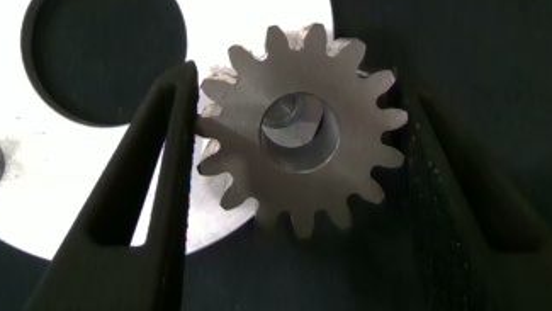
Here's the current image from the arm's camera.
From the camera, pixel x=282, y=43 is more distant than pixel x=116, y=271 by 3.3cm.
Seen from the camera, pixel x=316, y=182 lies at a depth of 11.2cm.
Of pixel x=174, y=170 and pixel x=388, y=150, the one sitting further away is pixel x=388, y=150.
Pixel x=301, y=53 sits 10.7cm from the camera.
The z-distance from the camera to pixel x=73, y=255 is 7.4cm.
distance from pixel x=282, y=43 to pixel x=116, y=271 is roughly 5.4cm
